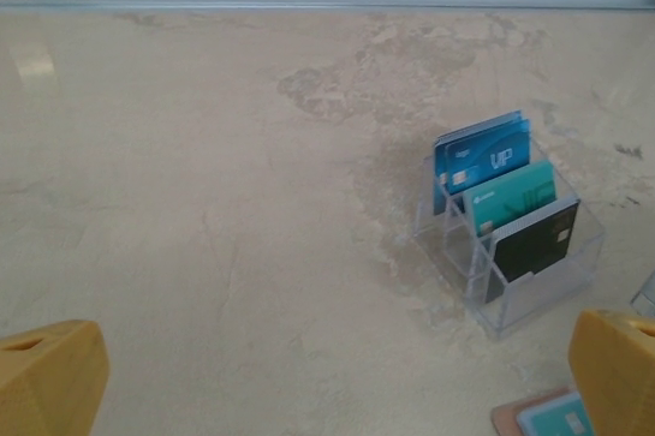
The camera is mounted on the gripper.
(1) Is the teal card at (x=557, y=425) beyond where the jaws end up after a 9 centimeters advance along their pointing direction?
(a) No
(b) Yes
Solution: b
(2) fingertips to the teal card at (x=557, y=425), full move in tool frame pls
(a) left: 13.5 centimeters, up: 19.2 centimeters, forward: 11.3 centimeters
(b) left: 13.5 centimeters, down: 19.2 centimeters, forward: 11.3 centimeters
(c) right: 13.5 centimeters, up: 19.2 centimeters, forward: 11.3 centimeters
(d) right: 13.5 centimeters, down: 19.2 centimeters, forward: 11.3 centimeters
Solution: d
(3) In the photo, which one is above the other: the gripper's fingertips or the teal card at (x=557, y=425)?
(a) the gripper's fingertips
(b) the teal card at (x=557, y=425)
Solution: a
